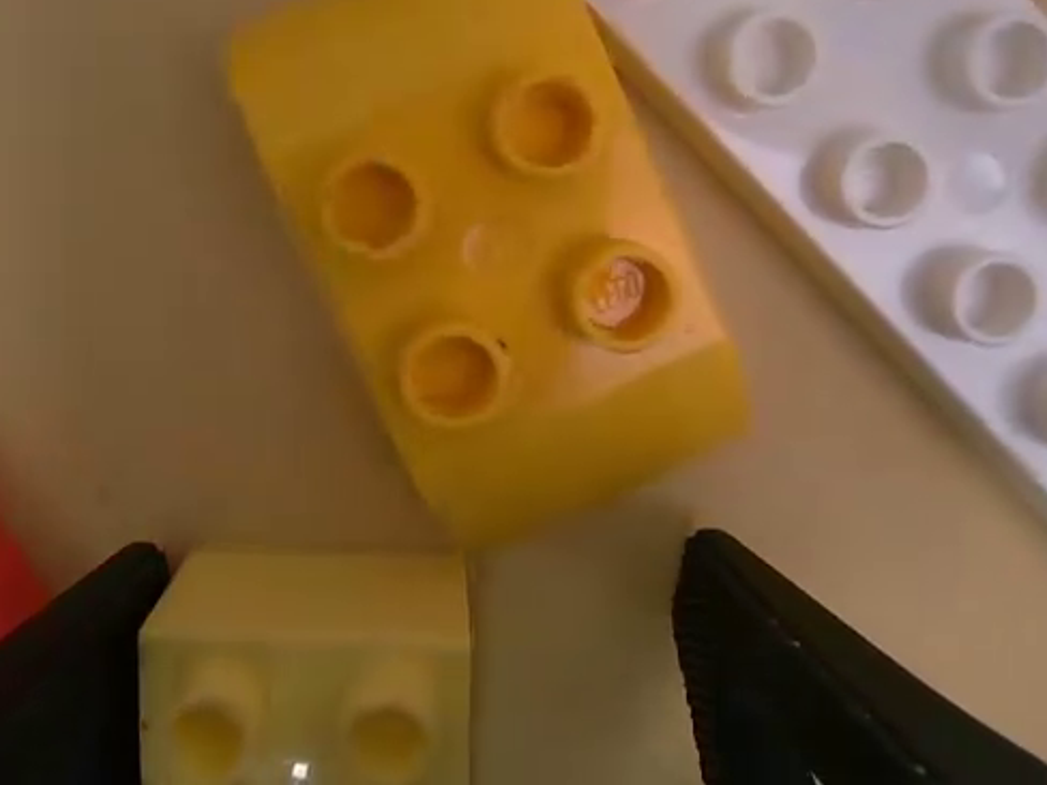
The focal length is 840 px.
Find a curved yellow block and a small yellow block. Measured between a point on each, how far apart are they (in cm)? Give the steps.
Curved yellow block: at (479, 217), depth: about 7.7 cm
Small yellow block: at (307, 646), depth: about 8.1 cm
Gap in the image plane: about 4.4 cm
Depth gap = 8.1 - 7.7 = 0.4 cm
Distance = sqrt(gap in the image plane^2 + depth gap^2) = sqrt(4.4^2 + 0.4^2) = 4.4 cm
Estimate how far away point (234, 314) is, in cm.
9.8
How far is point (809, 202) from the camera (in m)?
0.087
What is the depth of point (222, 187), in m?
0.096
